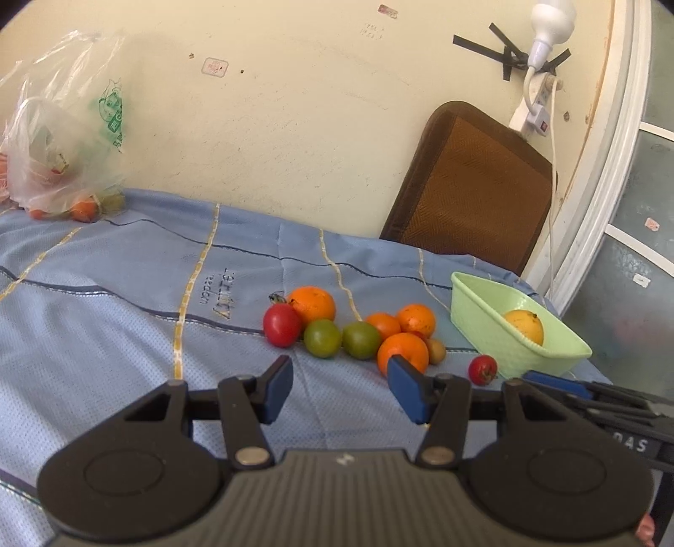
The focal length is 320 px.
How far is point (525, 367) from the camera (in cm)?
26.2
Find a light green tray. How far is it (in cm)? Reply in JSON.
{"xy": [480, 301], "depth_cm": 30.4}
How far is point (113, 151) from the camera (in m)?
0.289
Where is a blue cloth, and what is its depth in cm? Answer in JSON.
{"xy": [87, 327], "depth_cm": 15.0}
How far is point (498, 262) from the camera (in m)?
0.598
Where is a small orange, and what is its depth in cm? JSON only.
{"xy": [405, 344], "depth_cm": 21.7}
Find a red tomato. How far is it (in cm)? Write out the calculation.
Location: (282, 323)
Edge pixels: (268, 308), (294, 341)
Size in pixels = sqrt((294 - 268)^2 + (341 - 308)^2) = 42 px
Real size: about 2.9 cm
Distance from the camera = focal length * real size / size in pixels = 320 * 2.9 / 42 = 22.1 cm
